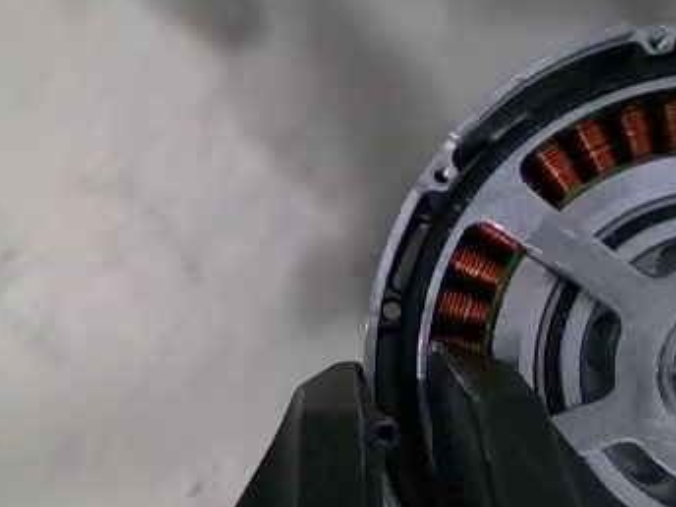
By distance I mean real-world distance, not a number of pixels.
The distance of the spot at (10,59) from the spot at (146,260) is about 2.1 inches.
Relative to the camera, the spot at (504,12) sits at a depth of 6.2 inches.
Of the spot at (146,260) and the spot at (307,474), the one in front from the camera's view is the spot at (307,474).
From the spot at (307,474) to the spot at (496,223) it is 1.8 inches.
Relative to the camera, the spot at (203,30) sits at a depth of 6.4 inches.
For the spot at (10,59) versus the spot at (621,122), closer to the camera is the spot at (621,122).
